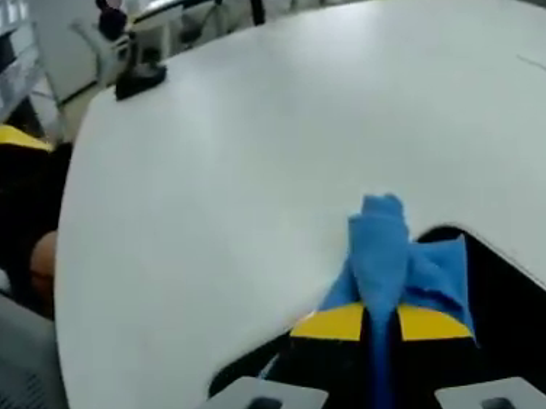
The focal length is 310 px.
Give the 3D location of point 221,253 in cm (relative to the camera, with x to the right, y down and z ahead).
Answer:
(-3.2, 2.9, 18.5)

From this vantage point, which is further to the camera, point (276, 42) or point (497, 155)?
point (276, 42)

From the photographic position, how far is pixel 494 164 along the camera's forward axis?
0.174 meters

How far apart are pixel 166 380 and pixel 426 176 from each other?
20.2 cm

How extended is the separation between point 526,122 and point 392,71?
160mm

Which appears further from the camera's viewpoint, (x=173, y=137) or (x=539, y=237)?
(x=173, y=137)

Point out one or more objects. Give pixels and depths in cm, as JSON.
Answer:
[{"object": "cleaning cloth", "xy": [385, 255], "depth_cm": 11.6}]

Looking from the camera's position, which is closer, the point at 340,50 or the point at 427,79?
the point at 427,79

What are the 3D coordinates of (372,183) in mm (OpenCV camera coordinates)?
(65, -13, 193)

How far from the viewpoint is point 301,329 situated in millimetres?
89

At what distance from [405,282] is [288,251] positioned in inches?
2.97

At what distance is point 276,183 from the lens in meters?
0.215

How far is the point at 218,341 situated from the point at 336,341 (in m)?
0.086

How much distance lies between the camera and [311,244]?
17.3 centimetres

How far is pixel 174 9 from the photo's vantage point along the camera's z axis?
2.429 feet

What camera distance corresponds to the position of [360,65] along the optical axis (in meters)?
0.326

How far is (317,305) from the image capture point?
14.6cm

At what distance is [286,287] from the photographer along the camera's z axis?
0.158m
